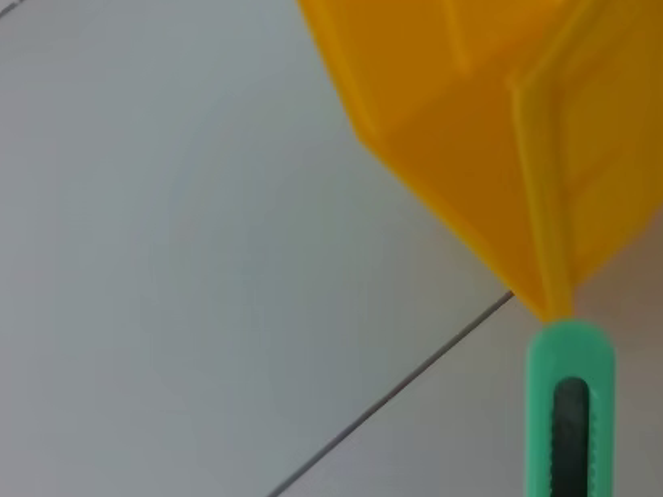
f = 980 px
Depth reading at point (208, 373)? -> Approx. 499 millimeters.
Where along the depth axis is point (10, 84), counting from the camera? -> Approx. 646 millimeters.
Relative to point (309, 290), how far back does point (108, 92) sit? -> Approx. 111 millimeters.
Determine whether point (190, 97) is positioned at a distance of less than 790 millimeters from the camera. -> Yes.
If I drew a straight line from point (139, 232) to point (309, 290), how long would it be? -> Approx. 115 millimeters.
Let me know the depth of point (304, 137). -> Approx. 552 millimeters.
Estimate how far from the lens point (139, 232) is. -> Approx. 556 millimeters.
